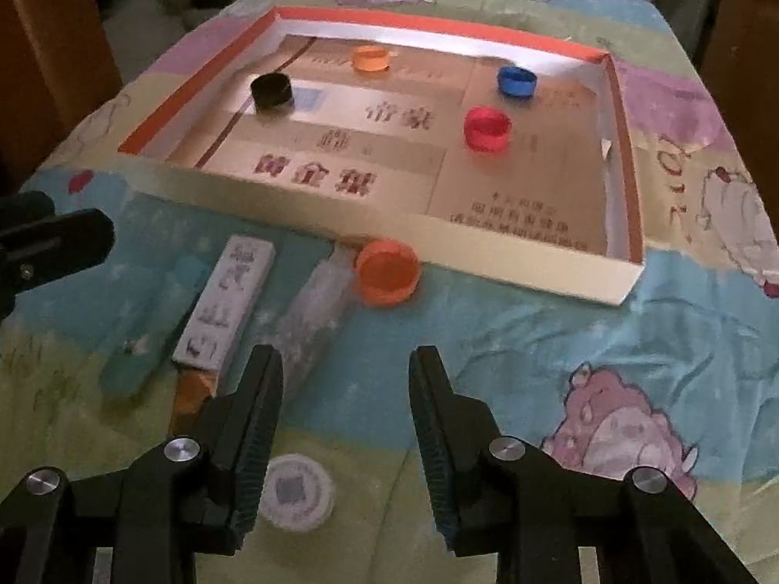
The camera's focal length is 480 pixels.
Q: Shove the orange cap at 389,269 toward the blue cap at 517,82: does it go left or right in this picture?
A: right
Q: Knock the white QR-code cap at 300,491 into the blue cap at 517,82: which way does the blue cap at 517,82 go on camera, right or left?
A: right
